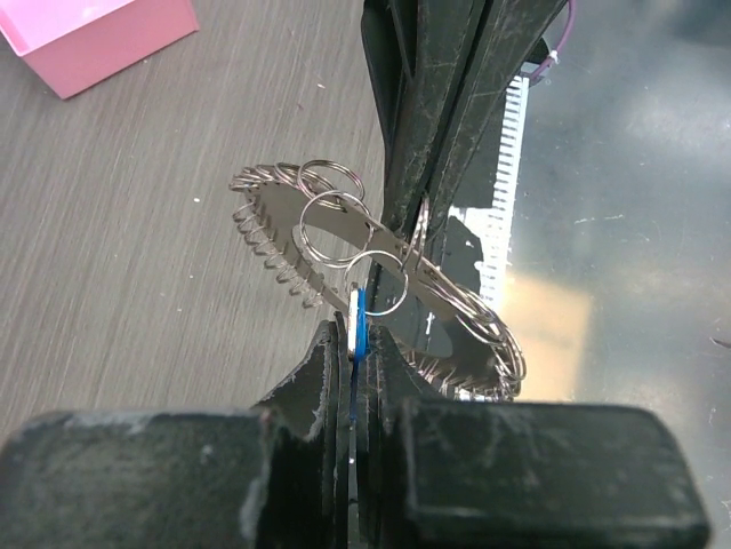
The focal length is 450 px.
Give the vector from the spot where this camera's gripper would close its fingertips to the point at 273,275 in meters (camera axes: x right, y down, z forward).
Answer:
(-0.090, -0.020, 0.302)

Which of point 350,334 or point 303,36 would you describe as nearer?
point 350,334

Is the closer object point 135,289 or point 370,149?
point 135,289

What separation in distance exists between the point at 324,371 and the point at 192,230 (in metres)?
0.398

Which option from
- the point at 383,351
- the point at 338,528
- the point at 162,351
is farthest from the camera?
the point at 162,351

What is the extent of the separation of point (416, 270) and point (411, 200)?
25 millimetres

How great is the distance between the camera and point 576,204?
0.493 m

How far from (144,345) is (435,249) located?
0.303 m

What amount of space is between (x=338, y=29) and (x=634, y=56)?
0.359 meters

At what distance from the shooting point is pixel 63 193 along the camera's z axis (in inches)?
17.73

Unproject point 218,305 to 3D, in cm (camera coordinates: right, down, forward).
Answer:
(-14.6, 2.8, 44.1)

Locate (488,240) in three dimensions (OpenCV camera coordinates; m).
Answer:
(0.129, -0.038, 0.475)

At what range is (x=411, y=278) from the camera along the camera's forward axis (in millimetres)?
140

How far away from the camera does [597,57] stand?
0.534 metres

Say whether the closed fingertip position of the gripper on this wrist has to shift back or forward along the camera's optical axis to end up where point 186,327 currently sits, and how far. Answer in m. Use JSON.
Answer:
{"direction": "forward", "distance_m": 0.285}

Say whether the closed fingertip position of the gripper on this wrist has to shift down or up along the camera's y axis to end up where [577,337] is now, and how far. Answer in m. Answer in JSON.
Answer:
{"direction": "down", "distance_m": 0.045}

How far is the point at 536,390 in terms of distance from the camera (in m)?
0.448

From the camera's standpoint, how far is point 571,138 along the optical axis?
1.669 feet

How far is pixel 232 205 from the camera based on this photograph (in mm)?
463

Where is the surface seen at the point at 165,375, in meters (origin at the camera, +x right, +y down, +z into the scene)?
(-0.192, 0.094, 0.424)

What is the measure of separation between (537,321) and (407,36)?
400mm

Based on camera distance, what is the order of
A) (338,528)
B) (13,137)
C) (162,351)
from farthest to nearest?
(13,137) > (162,351) > (338,528)

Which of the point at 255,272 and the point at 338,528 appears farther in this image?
the point at 255,272

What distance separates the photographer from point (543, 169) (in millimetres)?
498

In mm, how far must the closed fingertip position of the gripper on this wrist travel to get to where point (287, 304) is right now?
307

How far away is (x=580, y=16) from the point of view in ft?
1.783

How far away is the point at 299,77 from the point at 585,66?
1.111 ft
